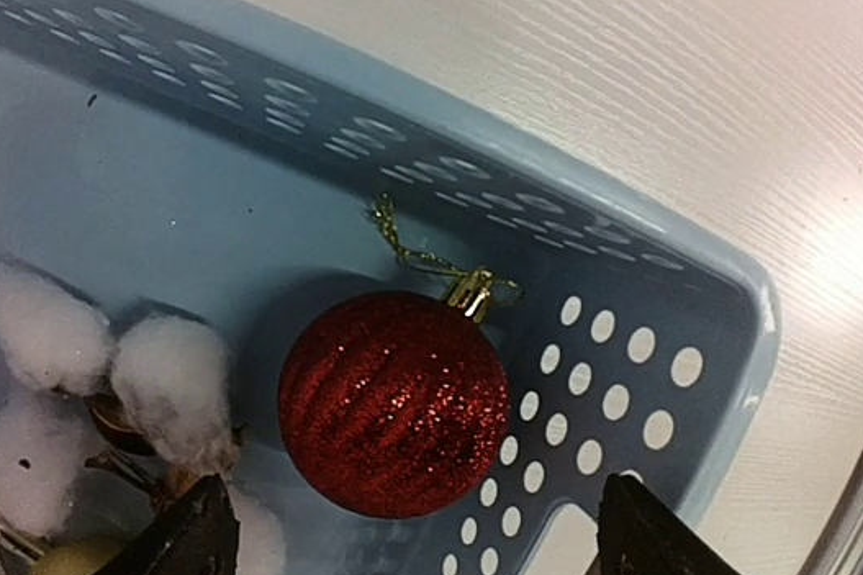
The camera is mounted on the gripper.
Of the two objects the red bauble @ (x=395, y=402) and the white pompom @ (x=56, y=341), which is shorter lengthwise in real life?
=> white pompom
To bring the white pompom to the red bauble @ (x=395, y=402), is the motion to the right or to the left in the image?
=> right
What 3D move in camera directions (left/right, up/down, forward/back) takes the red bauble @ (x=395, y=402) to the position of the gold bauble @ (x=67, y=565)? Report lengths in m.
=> 0.095 to the left, then 0.059 down, then 0.001 back
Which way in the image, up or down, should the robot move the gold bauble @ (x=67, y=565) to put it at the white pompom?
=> up
